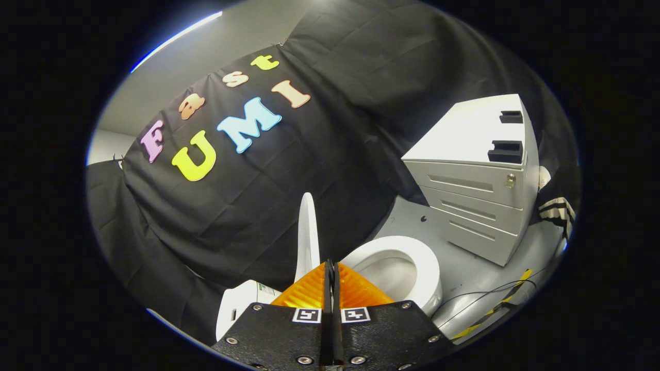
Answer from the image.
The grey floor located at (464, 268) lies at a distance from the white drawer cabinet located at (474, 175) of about 54.9 centimetres.
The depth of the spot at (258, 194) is 90.7 centimetres.
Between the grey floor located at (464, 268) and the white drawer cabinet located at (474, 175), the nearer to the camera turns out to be the white drawer cabinet.
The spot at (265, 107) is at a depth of 90.2 centimetres.
